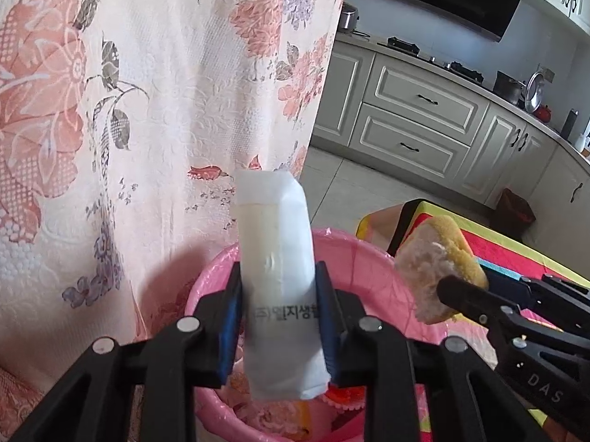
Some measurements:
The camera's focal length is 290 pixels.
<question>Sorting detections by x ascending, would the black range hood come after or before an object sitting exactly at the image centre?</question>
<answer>after</answer>
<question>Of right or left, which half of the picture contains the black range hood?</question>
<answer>right</answer>
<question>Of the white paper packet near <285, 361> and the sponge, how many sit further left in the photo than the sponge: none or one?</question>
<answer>one</answer>
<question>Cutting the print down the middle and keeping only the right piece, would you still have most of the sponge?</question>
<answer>yes</answer>
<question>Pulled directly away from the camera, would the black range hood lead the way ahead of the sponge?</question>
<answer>yes</answer>
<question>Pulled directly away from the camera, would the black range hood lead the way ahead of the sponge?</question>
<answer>yes</answer>
